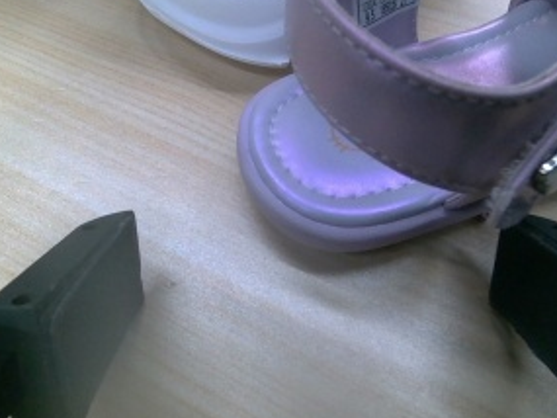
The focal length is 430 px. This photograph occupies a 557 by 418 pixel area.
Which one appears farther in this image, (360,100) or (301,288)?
(301,288)

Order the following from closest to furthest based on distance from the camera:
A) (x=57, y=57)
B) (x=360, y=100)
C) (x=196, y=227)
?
1. (x=360, y=100)
2. (x=196, y=227)
3. (x=57, y=57)

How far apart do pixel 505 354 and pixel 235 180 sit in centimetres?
7.7

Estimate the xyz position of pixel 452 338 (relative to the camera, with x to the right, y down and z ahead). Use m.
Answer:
(0.039, 0.029, 0.096)

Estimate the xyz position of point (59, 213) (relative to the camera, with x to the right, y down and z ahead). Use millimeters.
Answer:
(-58, 1, 112)

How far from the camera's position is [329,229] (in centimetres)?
9.5

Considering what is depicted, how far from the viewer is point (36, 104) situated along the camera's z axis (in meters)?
0.130

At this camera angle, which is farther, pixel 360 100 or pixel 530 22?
pixel 530 22

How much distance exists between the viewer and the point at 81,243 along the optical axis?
7.4 centimetres

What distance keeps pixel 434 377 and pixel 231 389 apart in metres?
0.044

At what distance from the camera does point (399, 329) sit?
97 mm

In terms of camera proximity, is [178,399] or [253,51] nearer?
[178,399]

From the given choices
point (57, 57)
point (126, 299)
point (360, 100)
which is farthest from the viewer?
point (57, 57)

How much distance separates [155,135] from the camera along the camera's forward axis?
0.123 meters

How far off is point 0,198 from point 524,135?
0.123m

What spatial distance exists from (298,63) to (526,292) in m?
0.059

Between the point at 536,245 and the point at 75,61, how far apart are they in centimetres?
14.0

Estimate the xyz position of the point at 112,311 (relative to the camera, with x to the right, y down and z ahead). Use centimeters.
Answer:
(-3.0, 1.8, 7.6)

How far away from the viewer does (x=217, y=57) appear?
138 mm

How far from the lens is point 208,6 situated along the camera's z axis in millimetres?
116

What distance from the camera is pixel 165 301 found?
3.97 inches

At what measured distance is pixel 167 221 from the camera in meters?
0.111

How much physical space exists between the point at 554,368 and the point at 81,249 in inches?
3.31
